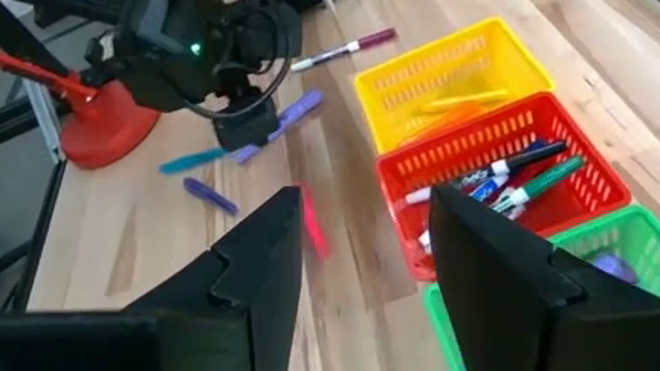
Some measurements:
> On which side of the gripper's jaws does the green marker at (570, 165) appear in the photo, left or right?
Right
> Relative to the red basket at (492, 136), tell me if the green basket at (628, 234) is right or left in the image.
Right
> which way vertically in the image should the gripper go to back away from the green basket at (628, 234), down or up?
Up
> Determine whether the green basket at (628, 234) is down or up from the red basket at (492, 136) in the image.
Down
> When the green marker at (570, 165) is moved to the green basket at (628, 234), is the motion up or down in the image?
Down
